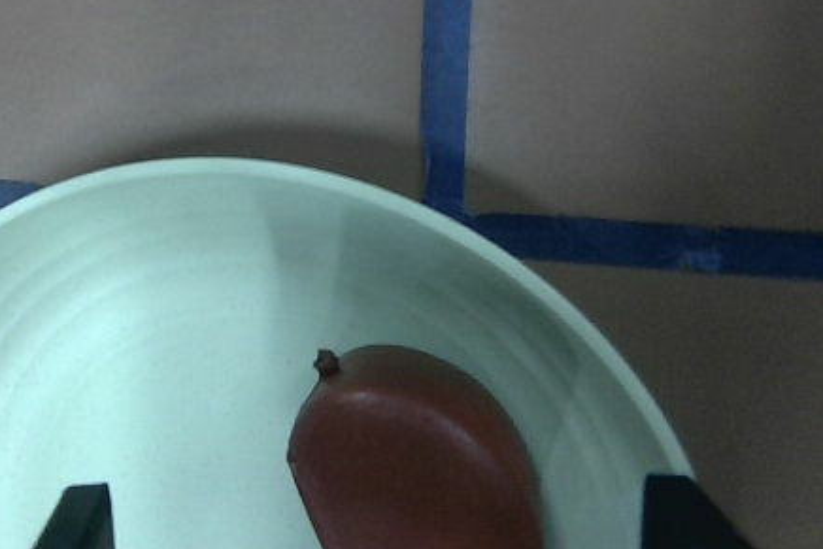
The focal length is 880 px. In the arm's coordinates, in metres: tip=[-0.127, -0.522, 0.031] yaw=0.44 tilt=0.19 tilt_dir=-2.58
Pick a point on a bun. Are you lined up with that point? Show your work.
Bun: at (423, 493)
Spot straight below the gripper: (372, 500)
Offset right in the picture ≈ 0.009 m
Offset up in the picture ≈ 0.001 m
Picture right, in the arm's axes = (cos(yaw), sin(yaw)) = (cos(0.44), sin(0.44)) = (0.905, 0.426)
Picture up, in the arm's axes = (-sin(yaw), cos(yaw)) = (-0.426, 0.905)
Move = offset right × picture right + offset up × picture up = 0.009 × (0.905, 0.426) + 0.001 × (-0.426, 0.905) = (0.008, 0.005) m
Goal = tip + move = (-0.127, -0.522) + (0.008, 0.005) = (-0.119, -0.517) m
Length of the move = √(0.008² + 0.005²) = 0.009 m
Lined up (within 0.02 m)? 0.009 < 0.02, so yes
